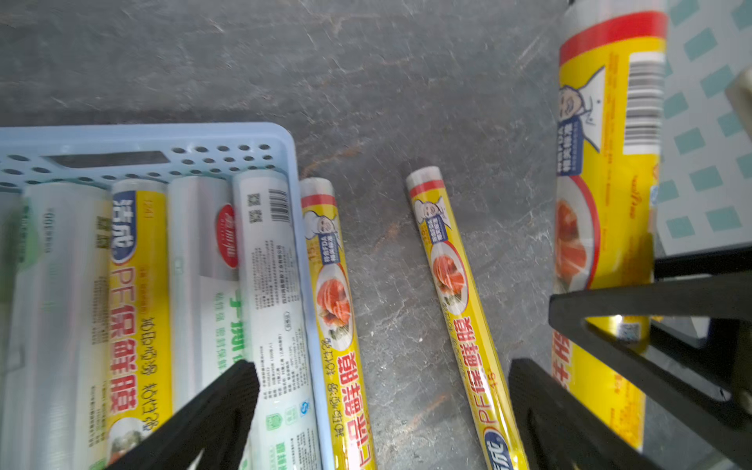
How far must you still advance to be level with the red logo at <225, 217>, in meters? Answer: 0.137 meters
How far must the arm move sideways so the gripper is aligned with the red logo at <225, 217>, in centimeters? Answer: Left 12.8 centimeters
